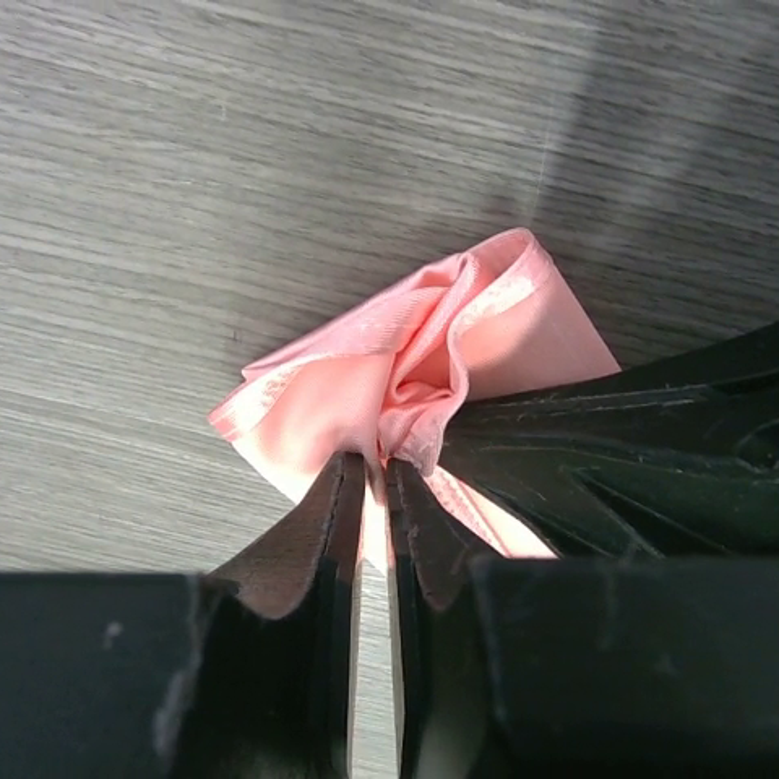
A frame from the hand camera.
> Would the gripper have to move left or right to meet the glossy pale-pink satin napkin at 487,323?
right
